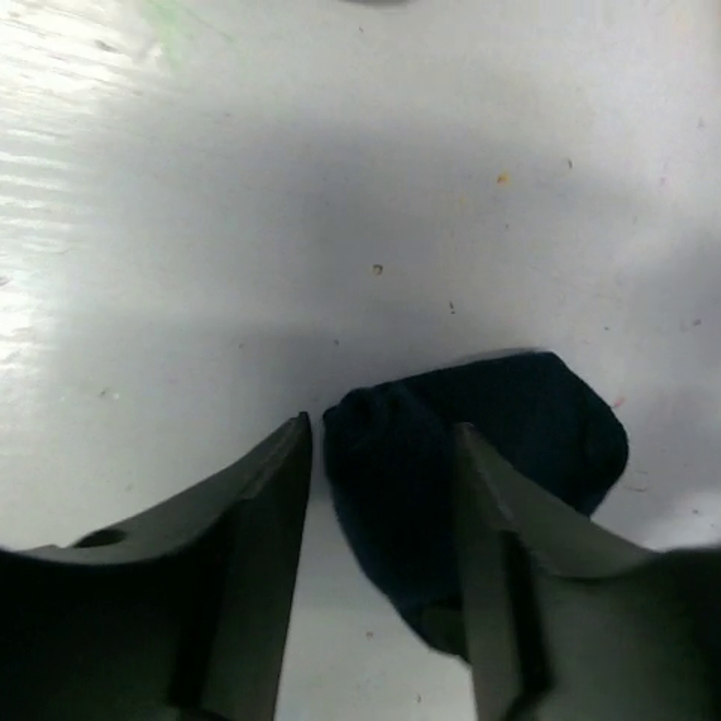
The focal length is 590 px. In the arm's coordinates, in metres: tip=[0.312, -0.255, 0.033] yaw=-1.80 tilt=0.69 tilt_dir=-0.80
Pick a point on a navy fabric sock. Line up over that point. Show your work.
Navy fabric sock: pixel (388, 442)
Going straight down, the gripper lands at: (367, 418)
Offset right in the picture ≈ 0.005 m
Offset up in the picture ≈ -0.006 m
Picture right, in the arm's axes = (cos(yaw), sin(yaw)) = (cos(-1.80), sin(-1.80)) = (-0.227, -0.974)
Picture up, in the arm's axes = (-sin(yaw), cos(yaw)) = (0.974, -0.227)
Move = offset right × picture right + offset up × picture up = 0.005 × (-0.227, -0.974) + (-0.006) × (0.974, -0.227) = (-0.007, -0.004) m
New position = tip + move = (0.312, -0.255) + (-0.007, -0.004) = (0.305, -0.259) m
Distance to move = √((-0.007)² + (-0.004)²) = 0.008 m
Lined up to begin with (within 0.02 m)? 0.008 < 0.02, so yes
